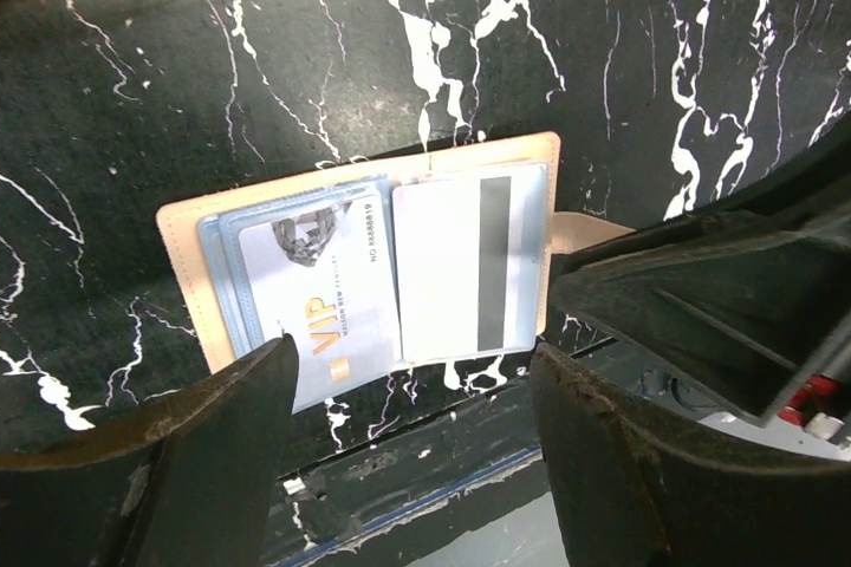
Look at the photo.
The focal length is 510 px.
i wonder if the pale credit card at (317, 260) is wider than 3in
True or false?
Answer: False.
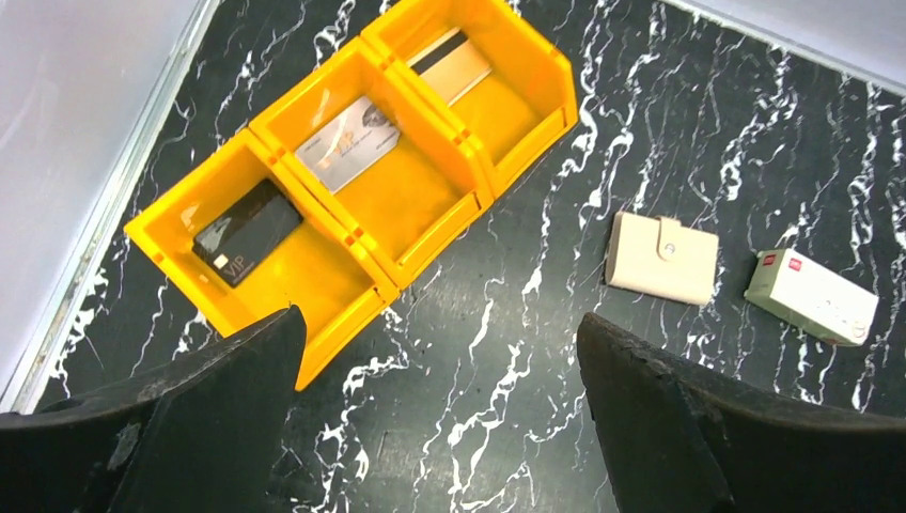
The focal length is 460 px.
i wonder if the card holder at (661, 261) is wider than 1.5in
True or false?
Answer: True.
